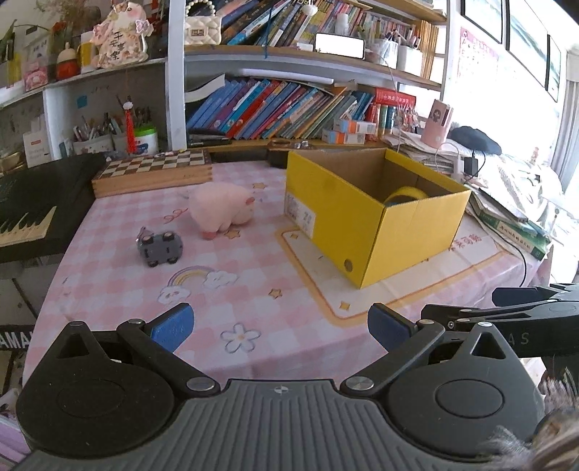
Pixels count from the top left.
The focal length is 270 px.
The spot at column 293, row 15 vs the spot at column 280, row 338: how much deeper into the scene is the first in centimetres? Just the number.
33.2
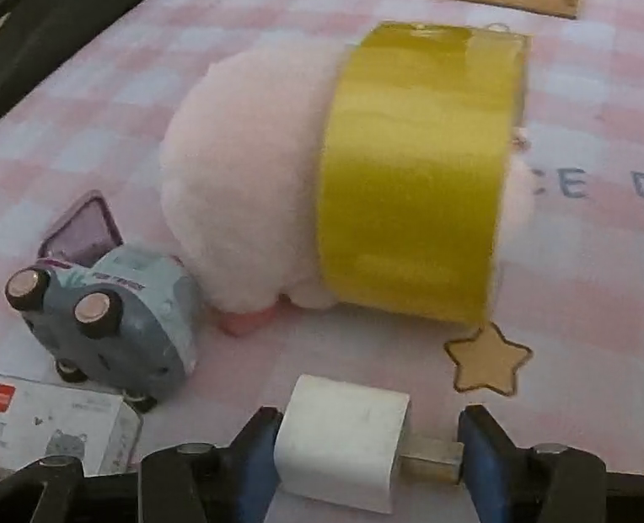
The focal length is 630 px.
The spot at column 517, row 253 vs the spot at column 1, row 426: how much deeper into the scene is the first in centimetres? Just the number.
3.3
